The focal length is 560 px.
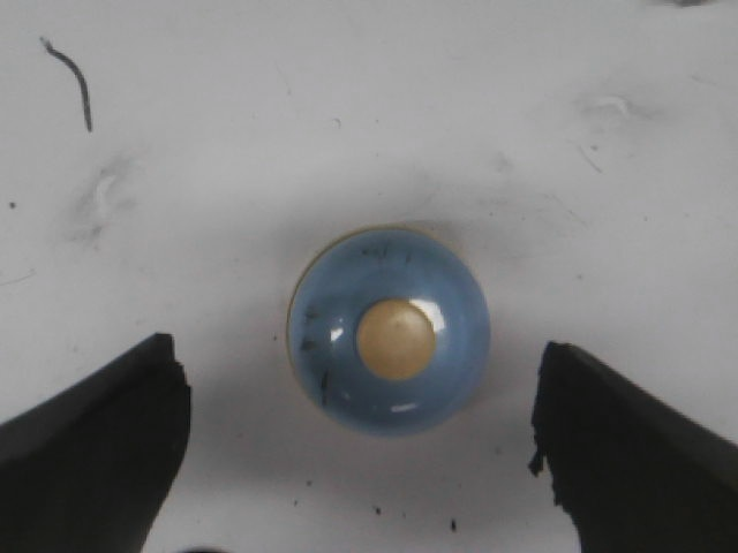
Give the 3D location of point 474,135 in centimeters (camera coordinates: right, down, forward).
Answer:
(3.6, -4.0, 19.4)

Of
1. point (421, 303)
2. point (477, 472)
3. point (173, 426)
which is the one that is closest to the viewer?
point (173, 426)

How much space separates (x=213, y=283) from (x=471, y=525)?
114 mm

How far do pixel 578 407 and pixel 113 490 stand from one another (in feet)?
0.243

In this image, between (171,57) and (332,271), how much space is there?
0.318 ft

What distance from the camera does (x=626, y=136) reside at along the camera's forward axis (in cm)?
19.7

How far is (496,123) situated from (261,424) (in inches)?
5.01

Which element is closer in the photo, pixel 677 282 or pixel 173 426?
pixel 173 426

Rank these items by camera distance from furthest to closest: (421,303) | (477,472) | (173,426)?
1. (477,472)
2. (421,303)
3. (173,426)

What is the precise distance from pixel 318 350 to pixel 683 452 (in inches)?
3.79

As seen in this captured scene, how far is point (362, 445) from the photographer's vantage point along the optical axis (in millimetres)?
184

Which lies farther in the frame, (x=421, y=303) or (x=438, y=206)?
(x=438, y=206)

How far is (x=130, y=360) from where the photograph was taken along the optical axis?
9.3cm

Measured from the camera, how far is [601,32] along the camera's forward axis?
20.0cm

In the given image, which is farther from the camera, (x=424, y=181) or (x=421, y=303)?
(x=424, y=181)

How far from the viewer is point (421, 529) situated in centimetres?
18.2

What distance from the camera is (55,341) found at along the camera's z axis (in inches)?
7.12

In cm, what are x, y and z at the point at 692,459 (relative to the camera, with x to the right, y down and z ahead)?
(4.0, 2.6, 7.0)

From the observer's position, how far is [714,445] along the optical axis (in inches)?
2.88

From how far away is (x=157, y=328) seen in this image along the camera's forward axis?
183mm

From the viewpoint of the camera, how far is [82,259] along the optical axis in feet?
0.602

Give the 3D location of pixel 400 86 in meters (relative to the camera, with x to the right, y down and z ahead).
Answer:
(0.011, -0.056, 0.194)

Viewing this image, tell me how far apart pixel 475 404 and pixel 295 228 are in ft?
0.273
